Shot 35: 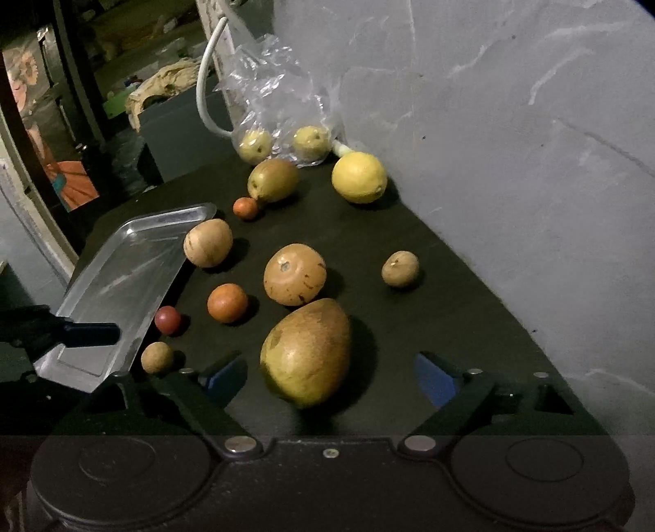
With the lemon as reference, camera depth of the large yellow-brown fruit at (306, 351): closer.
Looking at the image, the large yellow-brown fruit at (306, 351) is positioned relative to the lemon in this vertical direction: down.
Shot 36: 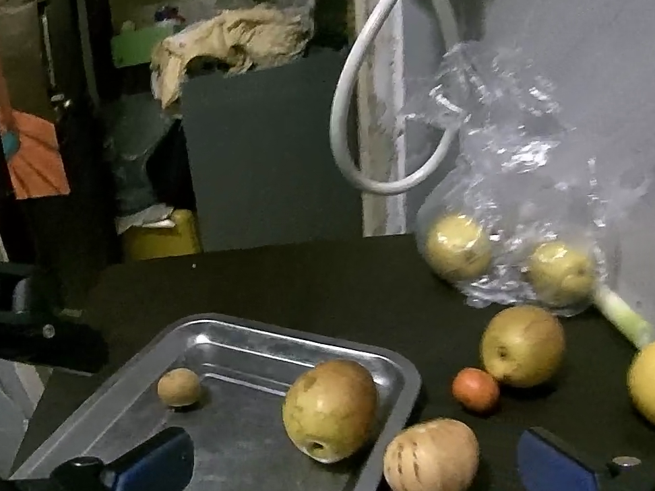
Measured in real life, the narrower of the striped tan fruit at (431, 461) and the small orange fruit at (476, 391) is the small orange fruit.
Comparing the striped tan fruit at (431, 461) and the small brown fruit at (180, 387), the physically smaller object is the small brown fruit.
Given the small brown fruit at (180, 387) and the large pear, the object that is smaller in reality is the small brown fruit.
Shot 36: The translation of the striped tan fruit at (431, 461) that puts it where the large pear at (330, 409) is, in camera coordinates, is 4.9 cm to the left, 2.0 cm up and 3.1 cm forward.
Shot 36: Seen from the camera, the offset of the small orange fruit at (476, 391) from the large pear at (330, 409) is 8.8 cm to the right, 0.2 cm up and 4.1 cm forward.
